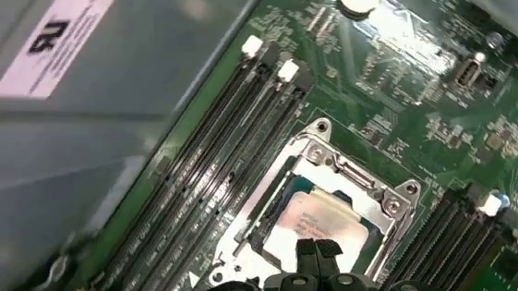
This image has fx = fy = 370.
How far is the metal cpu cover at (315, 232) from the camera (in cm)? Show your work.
Physical span ≈ 7.6 cm
Opposite edges: (254, 191), (377, 275)
Span in the image = √((377 − 254)² + (275 − 191)²) = 149 px
Depth = focal length × physical span ÷ span in the image = 370 × 7.6 ÷ 149 = 18.9 cm
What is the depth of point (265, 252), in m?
0.181
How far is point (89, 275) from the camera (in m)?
0.186
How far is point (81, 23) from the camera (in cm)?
8.3
